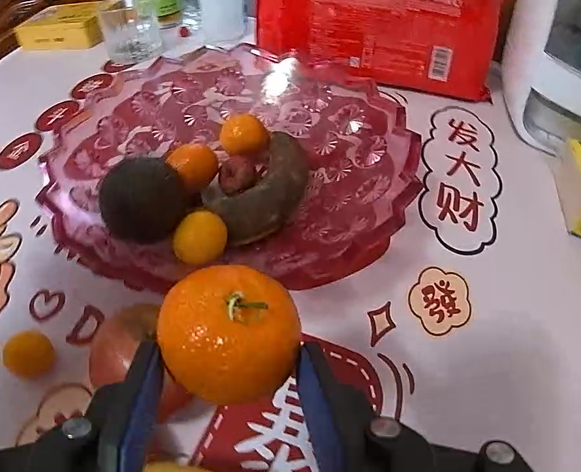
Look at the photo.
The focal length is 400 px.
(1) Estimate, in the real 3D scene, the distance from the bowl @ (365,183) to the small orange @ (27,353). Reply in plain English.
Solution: Measured point to point, the bowl @ (365,183) and the small orange @ (27,353) are 26 cm apart.
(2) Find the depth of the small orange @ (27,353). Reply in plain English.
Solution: The small orange @ (27,353) lies at roughly 20 cm from the camera.
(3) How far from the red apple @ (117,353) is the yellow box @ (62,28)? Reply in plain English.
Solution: distance from the yellow box @ (62,28) to the red apple @ (117,353) is roughly 58 cm
